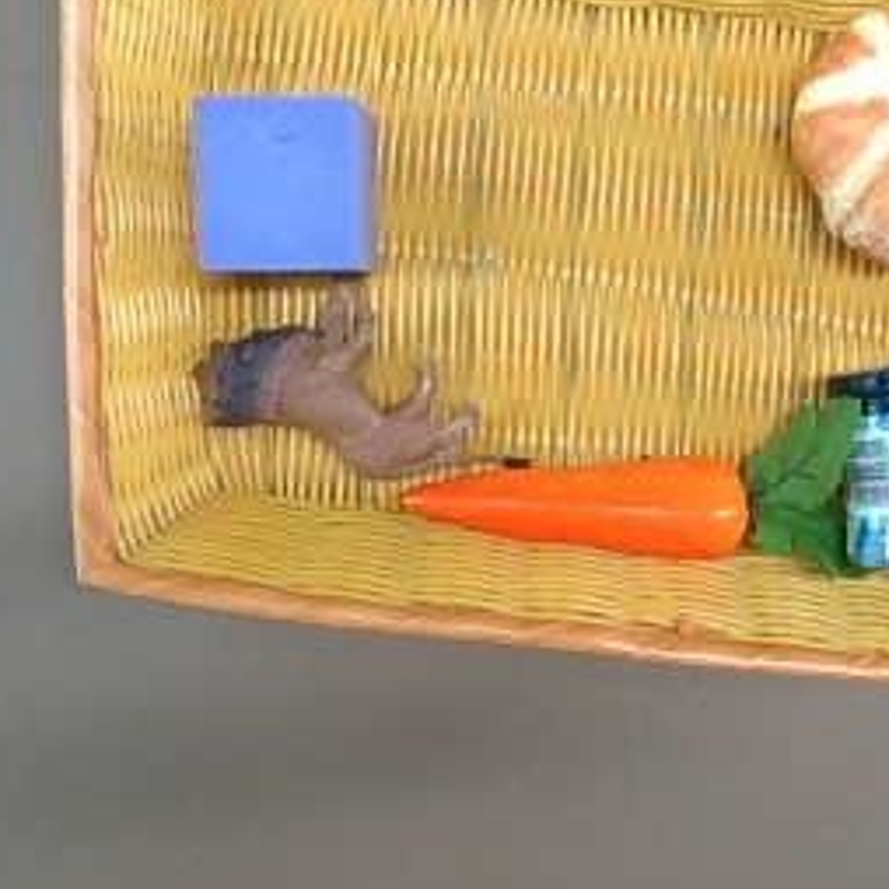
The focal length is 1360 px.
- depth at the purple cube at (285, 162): 0.493 m
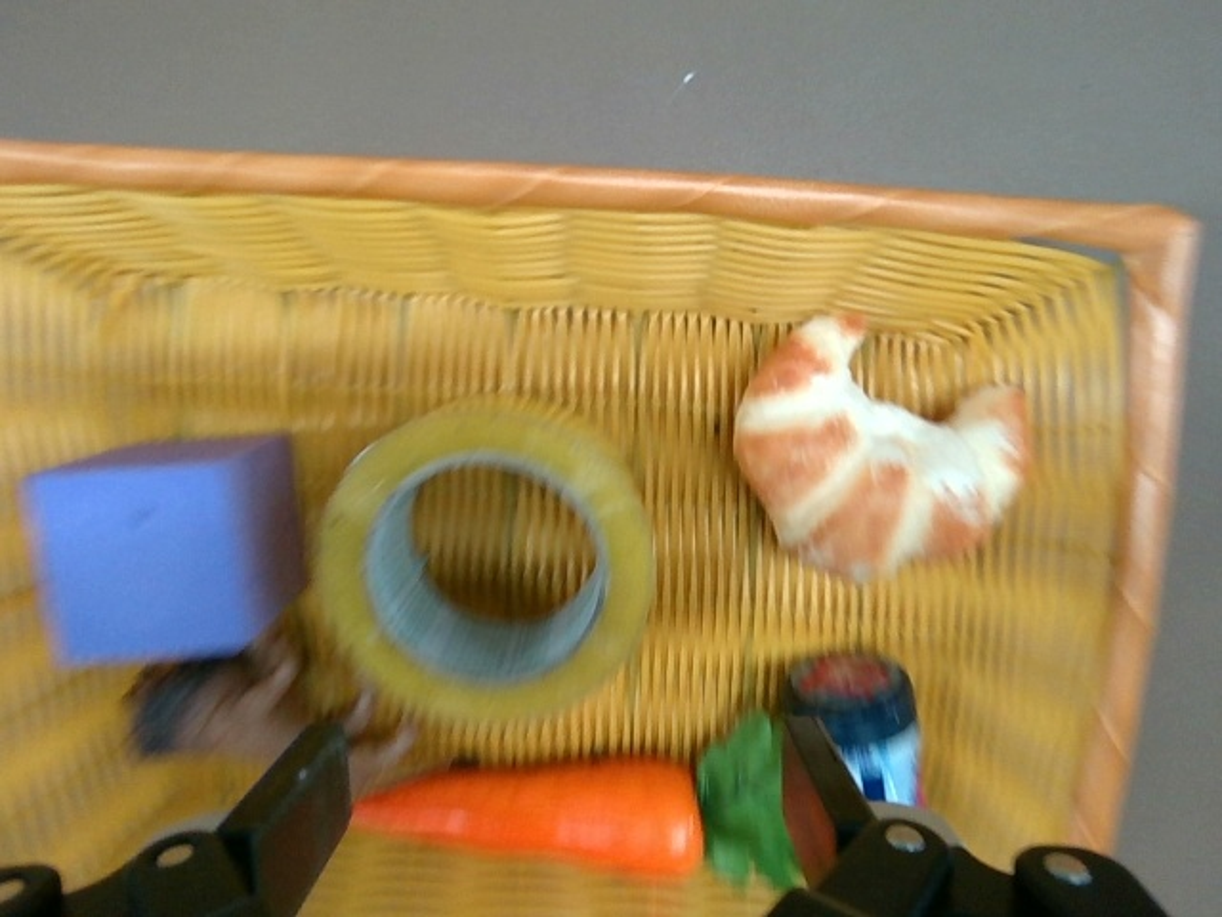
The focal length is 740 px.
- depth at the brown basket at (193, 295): 0.268 m
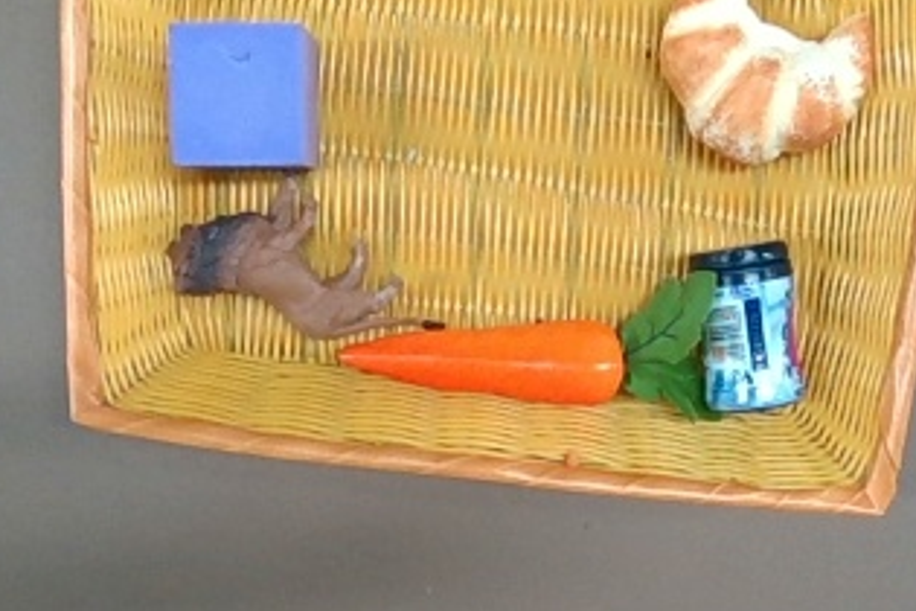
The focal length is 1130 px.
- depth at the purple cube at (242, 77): 0.499 m
